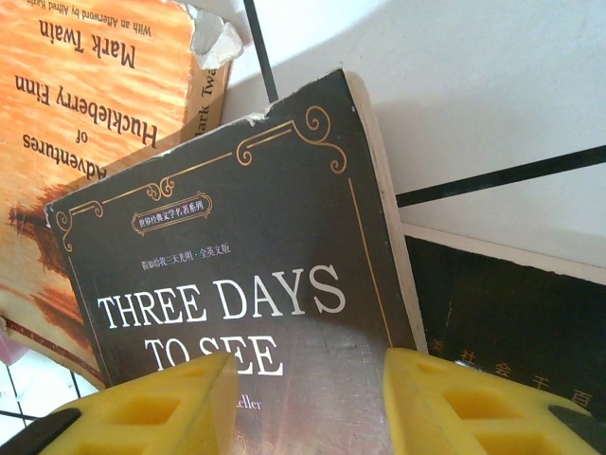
Prompt: If I drew a straight line from the surface at (89, 326) to the surface at (258, 81), how long would it be (mm)? Roughly is fine. Say it as you would aloud.
Response: One hundred twenty-four millimetres

Prompt: Is the surface at (89, 326) more remote from the camera than the surface at (480, 228)?
Response: Yep

Prompt: what depth is the surface at (326, 264) at
Answer in mm. Roughly is fine. Say it as you would aloud.
Response: One hundred millimetres

Prompt: Please verify whether the lens is less than 87 millimetres from the surface at (258, 81).
Response: Nope

Prompt: Say the depth of the surface at (485, 57). Answer in mm. Roughly is fine. Say it as you would aloud.
Response: Ninety-five millimetres

